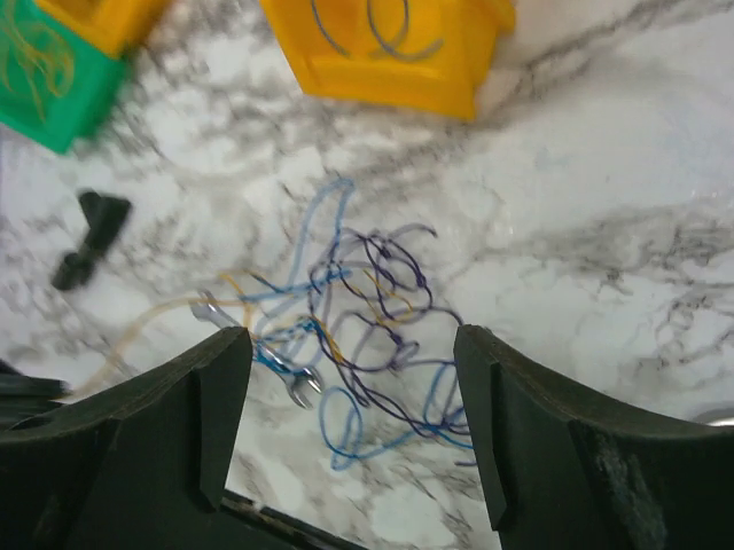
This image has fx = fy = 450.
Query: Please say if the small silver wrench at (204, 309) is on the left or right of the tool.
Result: left
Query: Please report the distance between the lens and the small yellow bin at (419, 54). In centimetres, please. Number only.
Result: 27
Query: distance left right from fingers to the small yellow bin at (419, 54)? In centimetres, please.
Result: 4 right
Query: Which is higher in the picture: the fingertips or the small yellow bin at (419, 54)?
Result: the small yellow bin at (419, 54)
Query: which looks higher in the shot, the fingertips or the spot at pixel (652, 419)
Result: the fingertips
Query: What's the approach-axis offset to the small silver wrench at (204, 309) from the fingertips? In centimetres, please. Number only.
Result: 14
